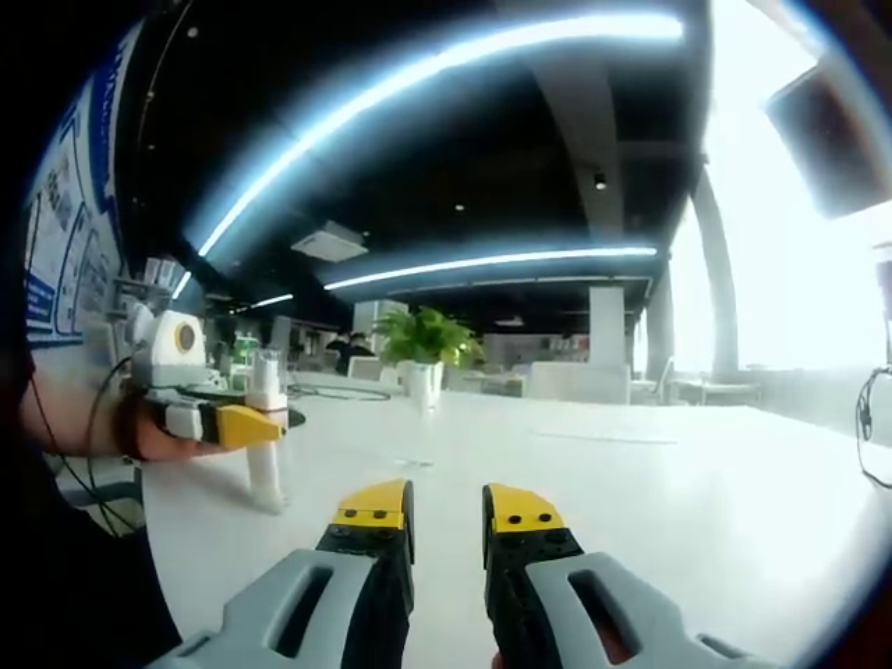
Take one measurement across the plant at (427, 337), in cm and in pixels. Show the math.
True size ≈ 17.9 cm
Edge pixels: (427, 363), (429, 308)
Size in pixels = √((429 - 427)² + (363 - 308)²) = 55 px
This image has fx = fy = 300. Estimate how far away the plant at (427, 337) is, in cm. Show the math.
Distance = focal length × true size / size in pixels = 300 × 17.9 / 55 = 97.6 cm
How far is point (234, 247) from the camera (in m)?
3.428
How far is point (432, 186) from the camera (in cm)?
273.2
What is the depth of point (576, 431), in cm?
54.1
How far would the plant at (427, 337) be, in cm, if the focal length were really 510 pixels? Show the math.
Distance = focal length × true size / size in pixels = 510 × 17.9 / 55 = 166.0 cm
